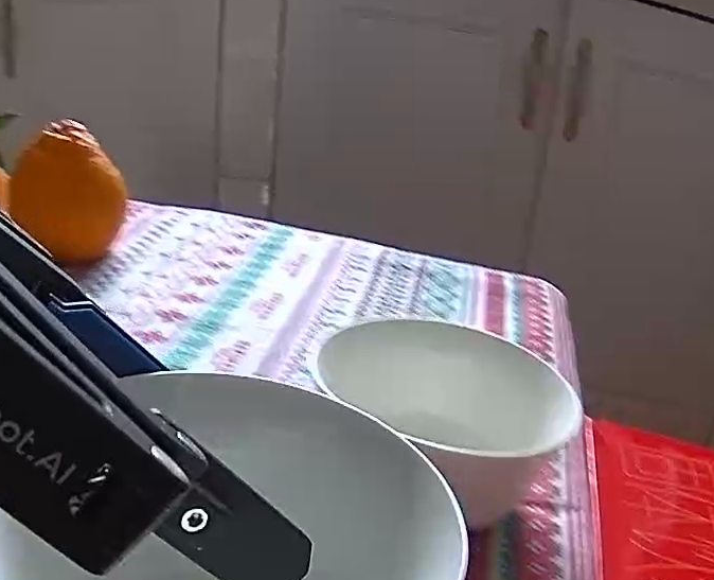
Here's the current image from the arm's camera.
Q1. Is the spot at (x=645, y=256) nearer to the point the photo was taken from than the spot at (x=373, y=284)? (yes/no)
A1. No

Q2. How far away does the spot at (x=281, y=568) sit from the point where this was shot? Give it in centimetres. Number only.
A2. 13.7

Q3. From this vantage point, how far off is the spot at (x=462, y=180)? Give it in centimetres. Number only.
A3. 113.4

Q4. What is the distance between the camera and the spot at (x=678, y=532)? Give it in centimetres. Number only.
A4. 35.0

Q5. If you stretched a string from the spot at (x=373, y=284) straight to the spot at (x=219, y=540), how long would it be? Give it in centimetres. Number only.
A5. 40.9

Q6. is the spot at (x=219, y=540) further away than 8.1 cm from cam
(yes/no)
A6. Yes

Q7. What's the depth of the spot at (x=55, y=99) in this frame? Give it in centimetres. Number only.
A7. 115.5

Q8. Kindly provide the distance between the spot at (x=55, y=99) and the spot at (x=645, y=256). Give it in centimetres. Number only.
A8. 92.2

